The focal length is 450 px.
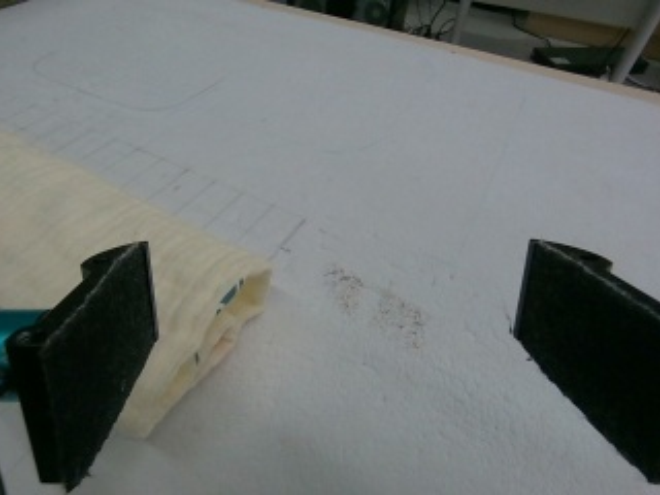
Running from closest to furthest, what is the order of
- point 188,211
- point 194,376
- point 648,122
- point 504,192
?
point 194,376 < point 188,211 < point 504,192 < point 648,122

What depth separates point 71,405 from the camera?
2.48 inches

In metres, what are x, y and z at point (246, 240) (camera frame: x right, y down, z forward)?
(-0.041, -0.004, 0.216)

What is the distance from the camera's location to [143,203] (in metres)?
0.19

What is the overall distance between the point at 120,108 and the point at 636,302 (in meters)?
0.31

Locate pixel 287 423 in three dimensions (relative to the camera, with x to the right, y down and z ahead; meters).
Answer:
(-0.015, 0.062, 0.156)

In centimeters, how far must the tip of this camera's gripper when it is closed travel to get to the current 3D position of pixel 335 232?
11.5

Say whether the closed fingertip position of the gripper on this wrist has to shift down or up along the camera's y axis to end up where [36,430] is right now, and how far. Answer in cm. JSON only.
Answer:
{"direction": "down", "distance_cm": 1.9}

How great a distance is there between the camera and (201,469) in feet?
0.46

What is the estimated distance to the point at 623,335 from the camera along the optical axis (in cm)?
7.4

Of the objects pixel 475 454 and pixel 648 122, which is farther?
pixel 648 122

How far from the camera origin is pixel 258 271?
164mm

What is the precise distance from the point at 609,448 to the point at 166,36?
0.42 m

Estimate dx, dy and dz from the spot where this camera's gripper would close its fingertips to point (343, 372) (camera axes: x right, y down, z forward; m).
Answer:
(0.007, 0.041, 0.059)

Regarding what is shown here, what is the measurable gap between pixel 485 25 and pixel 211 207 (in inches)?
97.32

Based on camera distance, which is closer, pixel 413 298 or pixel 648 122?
pixel 413 298

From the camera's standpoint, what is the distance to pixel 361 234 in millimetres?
227

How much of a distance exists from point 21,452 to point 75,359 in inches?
4.27

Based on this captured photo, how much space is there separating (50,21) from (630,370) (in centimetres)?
50.0

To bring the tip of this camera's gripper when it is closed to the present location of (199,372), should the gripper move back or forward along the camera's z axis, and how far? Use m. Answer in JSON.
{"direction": "forward", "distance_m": 0.043}

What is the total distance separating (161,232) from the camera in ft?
0.57

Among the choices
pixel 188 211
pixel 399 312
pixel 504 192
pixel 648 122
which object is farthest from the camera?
pixel 648 122

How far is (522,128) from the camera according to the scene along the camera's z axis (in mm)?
315

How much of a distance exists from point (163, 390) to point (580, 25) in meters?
2.46

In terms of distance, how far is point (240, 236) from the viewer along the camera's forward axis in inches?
8.56

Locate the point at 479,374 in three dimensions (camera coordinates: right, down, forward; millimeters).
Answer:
(57, 49, 178)

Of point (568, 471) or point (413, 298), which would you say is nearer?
point (568, 471)
